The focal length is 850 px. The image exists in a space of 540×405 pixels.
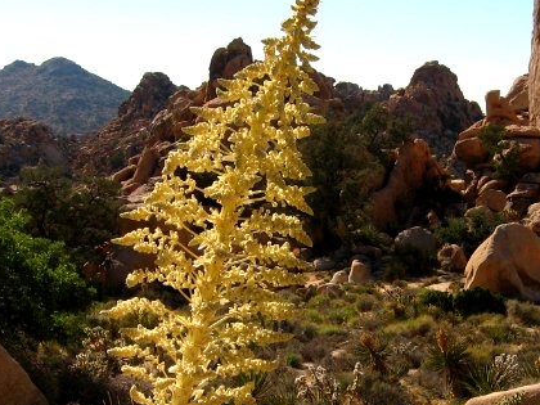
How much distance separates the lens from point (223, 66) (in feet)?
200

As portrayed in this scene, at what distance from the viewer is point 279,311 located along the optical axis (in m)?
3.77

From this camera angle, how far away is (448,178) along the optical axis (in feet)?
167

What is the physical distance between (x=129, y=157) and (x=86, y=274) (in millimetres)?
35408

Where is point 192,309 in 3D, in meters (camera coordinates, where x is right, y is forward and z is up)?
(-0.35, 3.96, -0.49)

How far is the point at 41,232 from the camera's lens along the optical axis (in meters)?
34.6

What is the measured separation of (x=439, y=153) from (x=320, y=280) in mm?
31075

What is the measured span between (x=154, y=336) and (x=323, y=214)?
1528 inches

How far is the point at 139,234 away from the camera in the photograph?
161 inches

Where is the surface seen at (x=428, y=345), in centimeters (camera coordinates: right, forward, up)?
(400, 2116, -361)

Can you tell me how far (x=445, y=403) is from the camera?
1553 centimetres

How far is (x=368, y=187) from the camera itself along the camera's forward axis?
44.9 metres

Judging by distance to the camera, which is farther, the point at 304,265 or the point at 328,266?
the point at 328,266

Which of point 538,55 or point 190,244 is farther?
point 538,55

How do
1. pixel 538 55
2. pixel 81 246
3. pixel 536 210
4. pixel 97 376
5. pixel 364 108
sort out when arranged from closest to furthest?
pixel 97 376, pixel 81 246, pixel 536 210, pixel 538 55, pixel 364 108

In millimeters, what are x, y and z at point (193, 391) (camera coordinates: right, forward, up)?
(-337, 3867, -846)

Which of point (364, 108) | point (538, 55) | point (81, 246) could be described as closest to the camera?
point (81, 246)

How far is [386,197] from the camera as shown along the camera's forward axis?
1855 inches

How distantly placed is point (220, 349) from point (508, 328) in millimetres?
20751

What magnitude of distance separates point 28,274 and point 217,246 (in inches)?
495

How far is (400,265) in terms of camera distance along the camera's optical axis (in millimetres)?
36409

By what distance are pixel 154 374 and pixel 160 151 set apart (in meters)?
45.5

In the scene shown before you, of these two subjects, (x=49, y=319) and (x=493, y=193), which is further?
(x=493, y=193)
